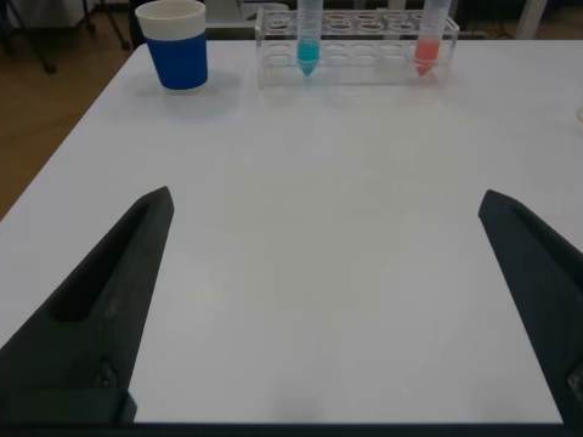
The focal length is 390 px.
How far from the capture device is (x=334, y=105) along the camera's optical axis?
464 mm

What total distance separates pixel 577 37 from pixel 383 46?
9.725ft

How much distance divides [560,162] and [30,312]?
0.470m

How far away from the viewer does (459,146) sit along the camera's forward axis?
0.401 meters

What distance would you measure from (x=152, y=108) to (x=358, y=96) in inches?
9.70

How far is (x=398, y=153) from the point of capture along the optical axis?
0.390m

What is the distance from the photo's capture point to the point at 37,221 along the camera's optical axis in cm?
32.4

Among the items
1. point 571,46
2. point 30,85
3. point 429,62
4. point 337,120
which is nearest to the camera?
point 337,120

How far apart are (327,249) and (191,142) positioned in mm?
197

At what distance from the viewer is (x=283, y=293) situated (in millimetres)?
272

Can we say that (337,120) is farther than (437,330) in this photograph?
Yes

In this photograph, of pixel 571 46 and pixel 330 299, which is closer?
pixel 330 299

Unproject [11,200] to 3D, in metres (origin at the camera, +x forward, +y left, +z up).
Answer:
(1.447, 1.033, 0.065)

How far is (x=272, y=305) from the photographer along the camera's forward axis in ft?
0.868

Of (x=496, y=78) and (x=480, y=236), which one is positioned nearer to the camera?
(x=480, y=236)

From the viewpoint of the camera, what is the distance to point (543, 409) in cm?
21.4

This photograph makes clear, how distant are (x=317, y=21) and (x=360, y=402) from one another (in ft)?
1.337

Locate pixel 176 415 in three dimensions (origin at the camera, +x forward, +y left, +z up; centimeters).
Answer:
(21.5, 6.3, -10.8)

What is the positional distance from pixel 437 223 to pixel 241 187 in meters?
0.172

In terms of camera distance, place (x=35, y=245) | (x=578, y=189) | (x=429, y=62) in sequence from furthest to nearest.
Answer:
1. (x=429, y=62)
2. (x=578, y=189)
3. (x=35, y=245)

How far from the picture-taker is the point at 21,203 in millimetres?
341

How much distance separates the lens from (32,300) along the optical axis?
0.270m

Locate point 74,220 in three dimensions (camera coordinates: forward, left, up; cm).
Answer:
(32.5, 17.9, -0.2)
